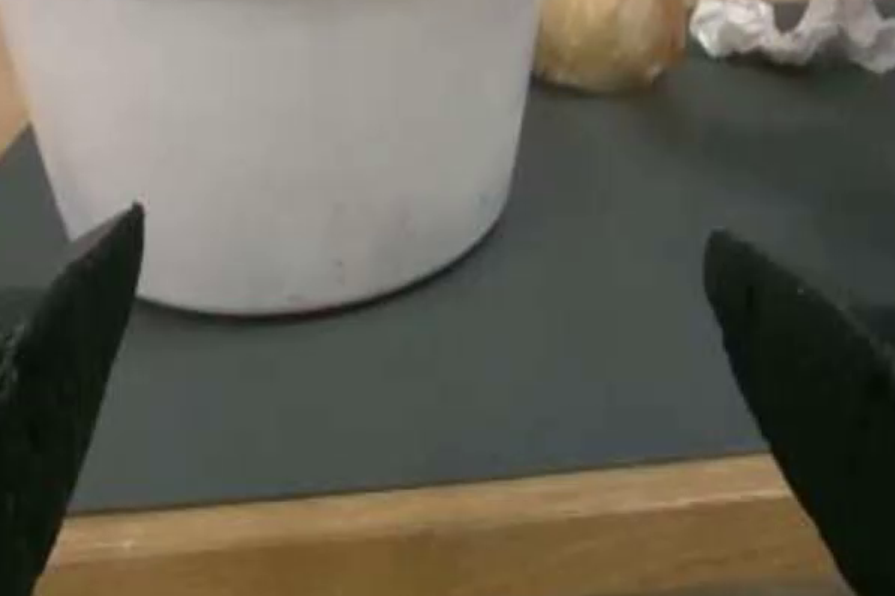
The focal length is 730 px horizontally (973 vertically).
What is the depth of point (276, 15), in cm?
18.8
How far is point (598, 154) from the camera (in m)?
0.329
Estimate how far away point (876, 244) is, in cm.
25.5
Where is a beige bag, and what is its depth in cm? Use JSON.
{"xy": [610, 2], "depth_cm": 38.0}
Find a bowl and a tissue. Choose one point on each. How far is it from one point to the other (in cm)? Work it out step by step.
Bowl: pixel (276, 84), depth ≈ 19.7 cm
Tissue: pixel (810, 26), depth ≈ 40.8 cm
Gap in the image plane ≈ 28.1 cm
Depth gap = 40.8 - 19.7 = 21.1 cm
Distance = √(gap in the image plane² + depth gap²) = √(28.1² + 21.1²) = 35.1 cm
